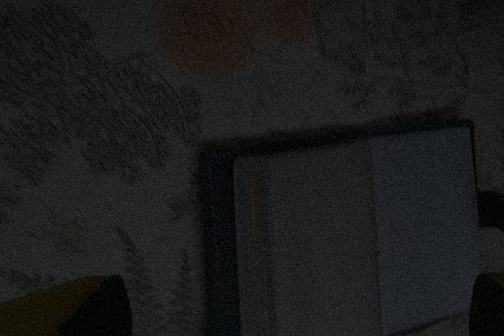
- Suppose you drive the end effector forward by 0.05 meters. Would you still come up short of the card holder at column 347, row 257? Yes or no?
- Yes
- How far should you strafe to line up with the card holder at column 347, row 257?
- About 0.02 meters right, I think.
